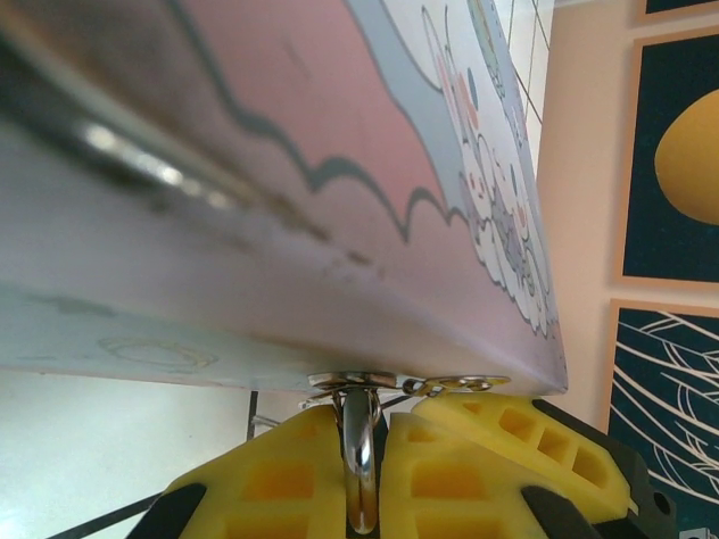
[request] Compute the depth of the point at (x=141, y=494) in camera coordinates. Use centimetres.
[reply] 13.3
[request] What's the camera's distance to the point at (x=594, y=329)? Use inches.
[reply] 23.5
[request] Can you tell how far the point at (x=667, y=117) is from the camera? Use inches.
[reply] 22.7
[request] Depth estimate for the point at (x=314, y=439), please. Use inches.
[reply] 3.1
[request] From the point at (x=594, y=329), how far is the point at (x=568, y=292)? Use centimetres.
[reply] 5.8
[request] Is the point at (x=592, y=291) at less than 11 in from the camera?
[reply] No
